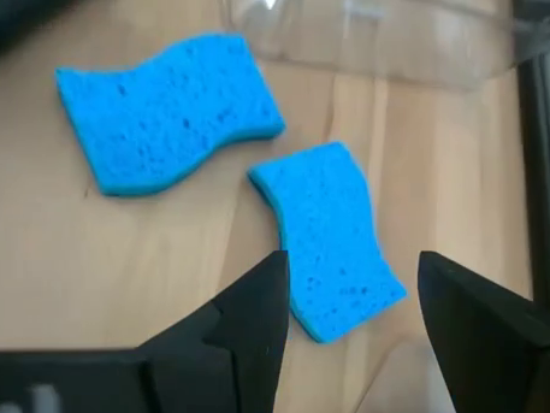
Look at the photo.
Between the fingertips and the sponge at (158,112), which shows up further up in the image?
In the image, the sponge at (158,112) appears further up.

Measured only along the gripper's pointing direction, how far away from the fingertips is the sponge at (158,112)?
Something like 12.0 cm.

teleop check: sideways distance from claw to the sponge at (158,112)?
9.5 cm left, approximately.

